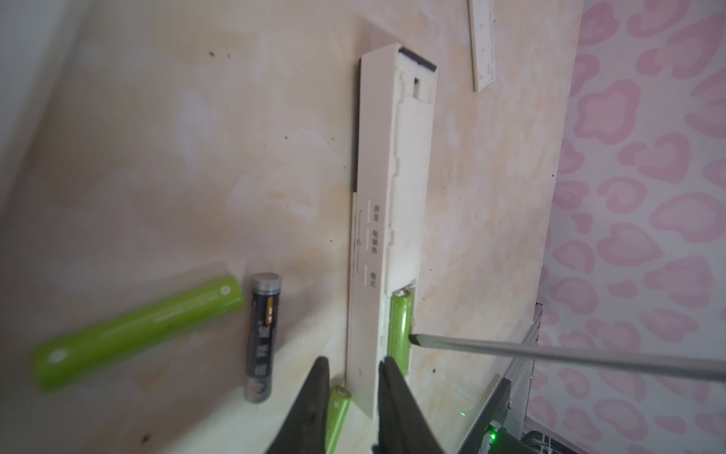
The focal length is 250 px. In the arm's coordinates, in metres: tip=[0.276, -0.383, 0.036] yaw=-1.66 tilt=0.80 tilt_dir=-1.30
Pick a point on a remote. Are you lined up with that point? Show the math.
Remote: at (387, 188)
Where the gripper would land if it went straight down: (308, 339)
Offset right in the image ≈ 0.025 m
Offset up in the image ≈ 0.062 m
Image right, in the arm's axes = (cos(yaw), sin(yaw)) = (cos(-1.66), sin(-1.66)) = (-0.089, -0.996)
Image up, in the arm's axes = (-sin(yaw), cos(yaw)) = (0.996, -0.089)
Move = offset right × image right + offset up × image up = 0.025 × (-0.089, -0.996) + 0.062 × (0.996, -0.089) = (0.060, -0.030) m
New position = tip + move = (0.276, -0.383) + (0.060, -0.030) = (0.336, -0.413) m
Length of the move = √(0.060² + (-0.030)²) = 0.067 m
Lined up (within 0.02 m)? 0.067 ≥ 0.02, so no
